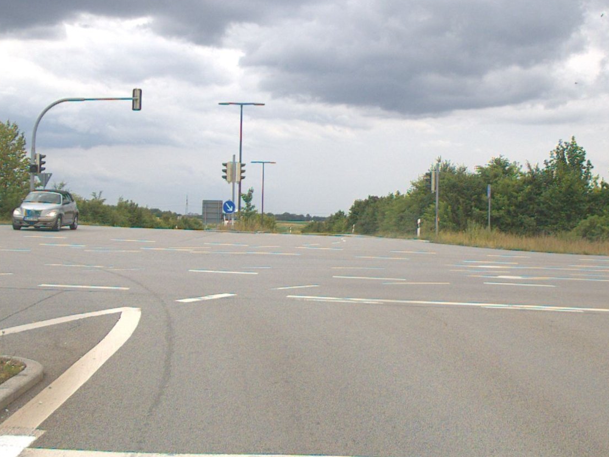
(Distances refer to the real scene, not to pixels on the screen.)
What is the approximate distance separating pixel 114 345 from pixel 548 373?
14.0 ft

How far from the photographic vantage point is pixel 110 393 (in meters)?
7.01

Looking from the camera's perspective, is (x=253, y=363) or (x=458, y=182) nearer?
(x=253, y=363)

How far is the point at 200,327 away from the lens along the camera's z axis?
34.4ft

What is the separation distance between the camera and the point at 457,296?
1486cm

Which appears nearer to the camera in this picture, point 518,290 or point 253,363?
point 253,363

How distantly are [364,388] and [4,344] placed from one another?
3.76m

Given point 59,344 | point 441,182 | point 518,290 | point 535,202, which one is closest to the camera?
point 59,344

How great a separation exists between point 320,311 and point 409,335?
223 centimetres

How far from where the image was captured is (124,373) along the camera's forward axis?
25.6 ft

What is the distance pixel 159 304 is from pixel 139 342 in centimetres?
317

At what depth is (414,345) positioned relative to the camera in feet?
32.1

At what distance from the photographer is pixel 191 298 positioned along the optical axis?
13.3m

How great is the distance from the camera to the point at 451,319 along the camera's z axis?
12.0 m

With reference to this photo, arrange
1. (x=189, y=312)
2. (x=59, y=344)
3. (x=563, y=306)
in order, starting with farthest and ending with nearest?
(x=563, y=306), (x=189, y=312), (x=59, y=344)

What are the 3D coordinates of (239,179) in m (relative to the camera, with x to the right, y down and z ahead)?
(-3.20, -2.32, 43.73)

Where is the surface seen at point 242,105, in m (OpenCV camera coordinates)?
(-3.41, -6.45, 48.78)

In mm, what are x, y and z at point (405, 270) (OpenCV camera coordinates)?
(2266, 897, 19893)

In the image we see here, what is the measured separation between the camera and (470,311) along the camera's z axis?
1286 centimetres

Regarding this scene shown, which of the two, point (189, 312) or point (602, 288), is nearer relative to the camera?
point (189, 312)

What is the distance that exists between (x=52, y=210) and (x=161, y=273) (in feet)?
58.5

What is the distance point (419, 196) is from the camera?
55.0 m

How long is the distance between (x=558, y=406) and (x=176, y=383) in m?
3.10
